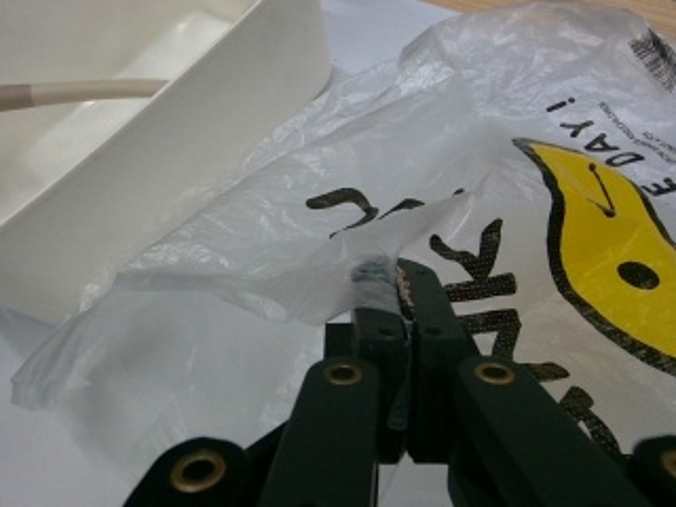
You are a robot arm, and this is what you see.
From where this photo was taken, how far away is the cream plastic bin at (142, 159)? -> about 234mm
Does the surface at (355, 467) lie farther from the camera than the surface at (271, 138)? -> no
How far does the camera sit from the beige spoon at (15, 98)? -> about 287mm
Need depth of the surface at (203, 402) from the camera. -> about 237mm
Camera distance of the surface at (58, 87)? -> about 293mm
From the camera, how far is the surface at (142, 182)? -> about 243mm
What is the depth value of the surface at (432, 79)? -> about 277mm
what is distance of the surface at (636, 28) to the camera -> about 263mm
